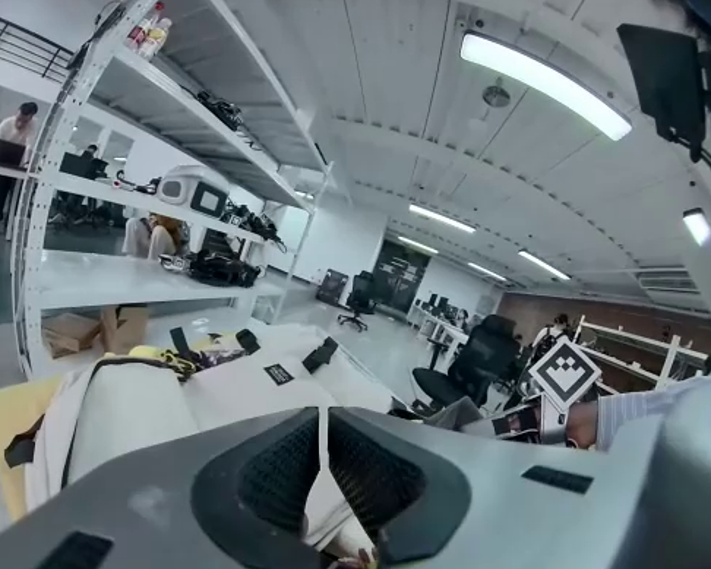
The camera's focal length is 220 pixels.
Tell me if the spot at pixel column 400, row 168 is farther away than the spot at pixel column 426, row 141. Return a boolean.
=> True
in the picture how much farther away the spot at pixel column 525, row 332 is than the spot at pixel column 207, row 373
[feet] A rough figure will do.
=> Roughly 14 feet farther from the camera.
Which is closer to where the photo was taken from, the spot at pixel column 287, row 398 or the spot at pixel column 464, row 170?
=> the spot at pixel column 287, row 398
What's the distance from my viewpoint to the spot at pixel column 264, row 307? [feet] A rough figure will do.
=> The camera is 8 feet from the spot at pixel column 264, row 307.
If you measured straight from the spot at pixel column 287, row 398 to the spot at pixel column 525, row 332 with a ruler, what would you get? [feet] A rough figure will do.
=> Around 20 feet.
